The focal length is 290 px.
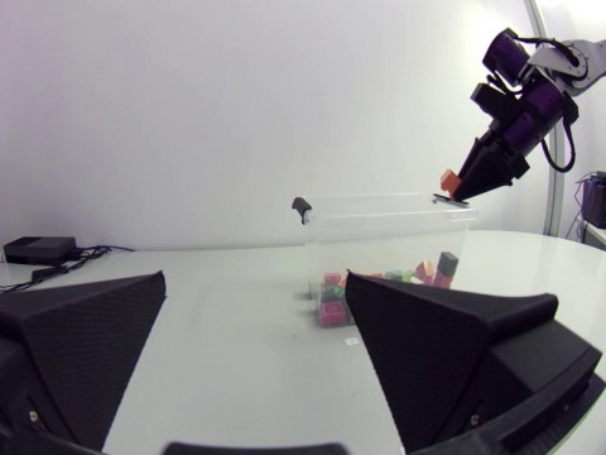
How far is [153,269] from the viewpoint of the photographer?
2.015 feet

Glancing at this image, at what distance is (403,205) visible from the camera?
550 millimetres

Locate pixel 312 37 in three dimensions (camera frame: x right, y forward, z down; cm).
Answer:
(4.8, 68.9, -53.7)

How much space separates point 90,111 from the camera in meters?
0.607

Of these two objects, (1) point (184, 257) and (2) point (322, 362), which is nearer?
(2) point (322, 362)

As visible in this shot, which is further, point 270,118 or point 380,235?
point 270,118

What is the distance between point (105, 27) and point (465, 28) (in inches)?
49.76

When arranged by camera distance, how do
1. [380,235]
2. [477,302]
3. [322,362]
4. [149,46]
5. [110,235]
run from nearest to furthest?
[477,302] → [322,362] → [380,235] → [149,46] → [110,235]

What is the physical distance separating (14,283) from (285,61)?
0.934 m

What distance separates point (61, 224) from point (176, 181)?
17.05 inches

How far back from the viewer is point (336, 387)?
0.298m

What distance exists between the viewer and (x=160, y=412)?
0.763 ft

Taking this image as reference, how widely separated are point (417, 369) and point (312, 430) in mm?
231

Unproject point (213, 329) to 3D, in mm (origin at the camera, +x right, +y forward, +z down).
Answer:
(-132, 407, 159)

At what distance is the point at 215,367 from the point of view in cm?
32.3

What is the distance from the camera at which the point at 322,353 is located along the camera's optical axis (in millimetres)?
364

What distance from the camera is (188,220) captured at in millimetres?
758

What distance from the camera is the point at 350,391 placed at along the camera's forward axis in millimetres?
291

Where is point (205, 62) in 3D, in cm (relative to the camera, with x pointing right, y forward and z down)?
(-25.2, 64.9, -44.7)

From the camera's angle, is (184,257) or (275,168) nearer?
(184,257)

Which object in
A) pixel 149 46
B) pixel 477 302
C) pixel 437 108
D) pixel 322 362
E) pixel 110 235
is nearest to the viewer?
pixel 477 302

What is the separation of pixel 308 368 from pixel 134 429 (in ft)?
0.715

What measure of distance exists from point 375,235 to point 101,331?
0.350 meters
